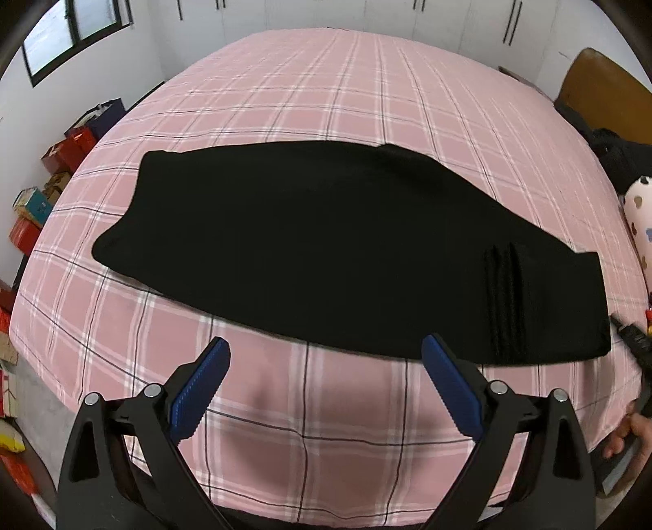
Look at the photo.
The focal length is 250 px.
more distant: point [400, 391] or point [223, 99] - Point [223, 99].
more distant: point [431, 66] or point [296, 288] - Point [431, 66].
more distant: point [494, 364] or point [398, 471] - Point [494, 364].
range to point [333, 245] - 224mm.
